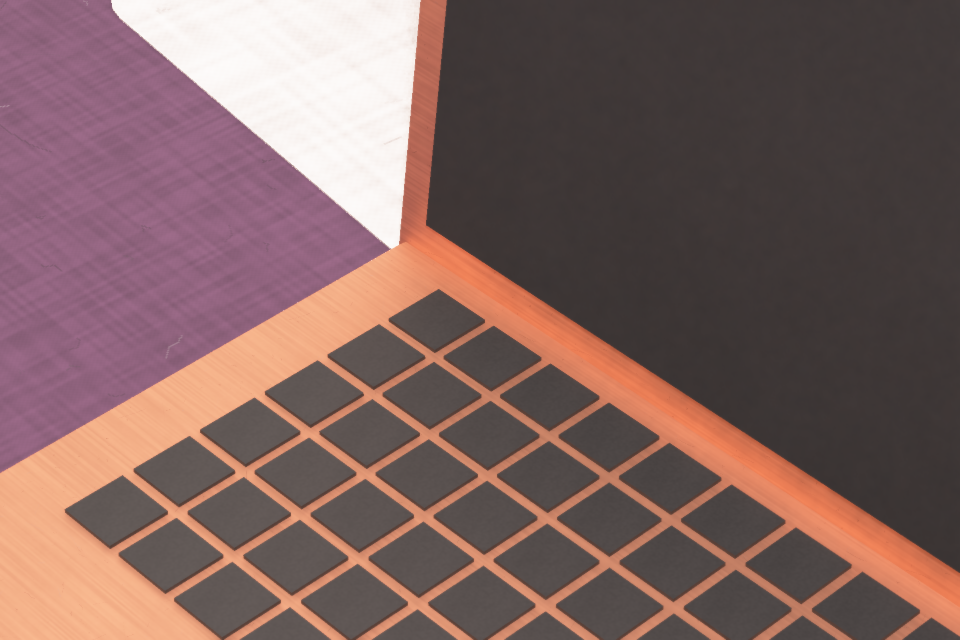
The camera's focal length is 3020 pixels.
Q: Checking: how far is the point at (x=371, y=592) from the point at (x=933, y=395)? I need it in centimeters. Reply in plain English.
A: About 12.5 cm apart.
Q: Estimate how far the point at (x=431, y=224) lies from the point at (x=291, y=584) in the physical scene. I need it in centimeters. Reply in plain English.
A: Roughly 11.8 cm.
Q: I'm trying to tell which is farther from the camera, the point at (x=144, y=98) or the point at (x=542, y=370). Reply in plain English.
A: The point at (x=144, y=98) is deeper.
